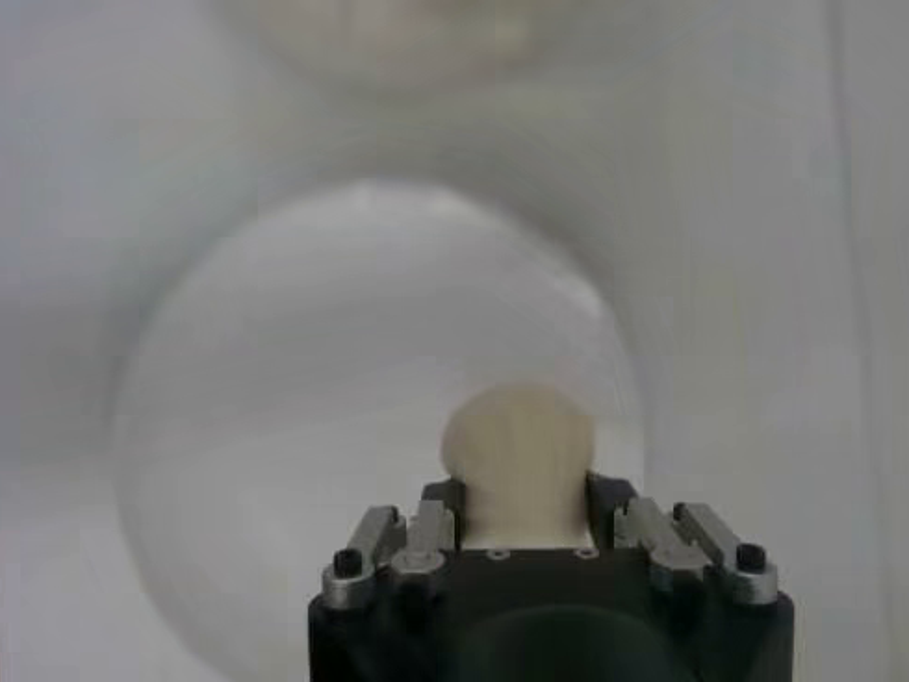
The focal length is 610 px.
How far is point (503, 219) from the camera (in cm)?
38.4
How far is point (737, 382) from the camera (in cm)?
44.7
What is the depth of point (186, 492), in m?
0.348
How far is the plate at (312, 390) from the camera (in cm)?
35.3
